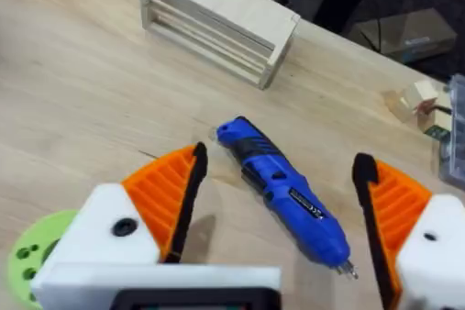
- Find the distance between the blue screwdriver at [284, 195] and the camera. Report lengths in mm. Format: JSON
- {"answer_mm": 364}
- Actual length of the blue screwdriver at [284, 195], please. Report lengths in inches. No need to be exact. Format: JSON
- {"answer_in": 9}
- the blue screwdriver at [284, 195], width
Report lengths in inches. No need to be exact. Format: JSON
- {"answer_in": 2}
